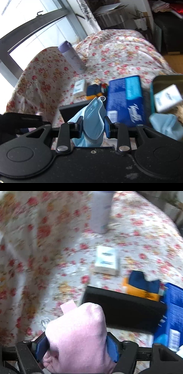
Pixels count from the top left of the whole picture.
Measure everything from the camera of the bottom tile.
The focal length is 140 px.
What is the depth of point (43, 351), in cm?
10.7
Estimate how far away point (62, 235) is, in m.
0.345
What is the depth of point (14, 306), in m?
0.228
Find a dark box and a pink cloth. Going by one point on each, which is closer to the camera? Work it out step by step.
Dark box: at (123, 309), depth: about 23.6 cm
Pink cloth: at (79, 339), depth: about 11.6 cm
Compare the depths: 11.6 < 23.6
Closer to the camera: pink cloth
